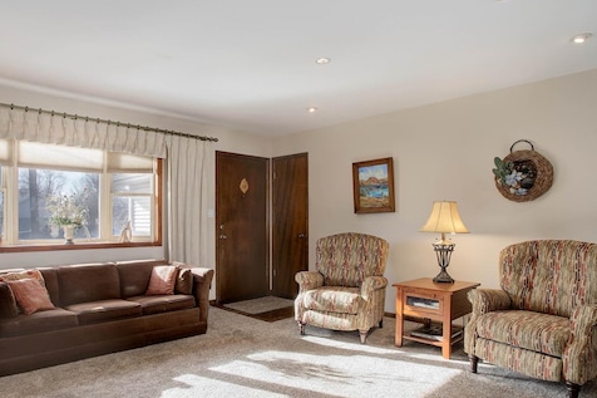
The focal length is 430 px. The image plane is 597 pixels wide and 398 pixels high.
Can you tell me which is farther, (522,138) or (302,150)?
(302,150)

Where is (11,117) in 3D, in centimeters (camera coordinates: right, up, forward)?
(-274, 78, 392)

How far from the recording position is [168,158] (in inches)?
205

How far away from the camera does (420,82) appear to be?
4264mm

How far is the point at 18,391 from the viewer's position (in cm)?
271

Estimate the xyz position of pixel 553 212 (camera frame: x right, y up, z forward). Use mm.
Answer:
(2330, -137, 4156)

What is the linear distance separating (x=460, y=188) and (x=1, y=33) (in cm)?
436

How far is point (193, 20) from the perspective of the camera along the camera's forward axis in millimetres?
2871

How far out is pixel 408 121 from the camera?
5.20m

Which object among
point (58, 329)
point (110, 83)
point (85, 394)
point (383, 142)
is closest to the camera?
point (85, 394)

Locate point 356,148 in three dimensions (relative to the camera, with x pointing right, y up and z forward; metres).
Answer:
(0.74, 0.64, 5.67)

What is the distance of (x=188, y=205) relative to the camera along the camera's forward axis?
17.5 feet

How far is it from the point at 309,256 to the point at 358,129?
6.19ft

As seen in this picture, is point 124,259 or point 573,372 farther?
point 124,259

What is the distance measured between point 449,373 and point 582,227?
1851 millimetres

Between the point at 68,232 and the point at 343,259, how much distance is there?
117 inches

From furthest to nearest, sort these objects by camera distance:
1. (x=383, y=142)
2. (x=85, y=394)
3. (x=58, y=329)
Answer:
(x=383, y=142) → (x=58, y=329) → (x=85, y=394)

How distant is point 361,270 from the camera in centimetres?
468

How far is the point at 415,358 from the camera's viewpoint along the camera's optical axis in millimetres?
3679

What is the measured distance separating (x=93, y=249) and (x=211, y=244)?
1.62m

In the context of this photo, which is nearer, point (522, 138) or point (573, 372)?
point (573, 372)

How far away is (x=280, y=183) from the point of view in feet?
21.6

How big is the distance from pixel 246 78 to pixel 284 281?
3385 mm
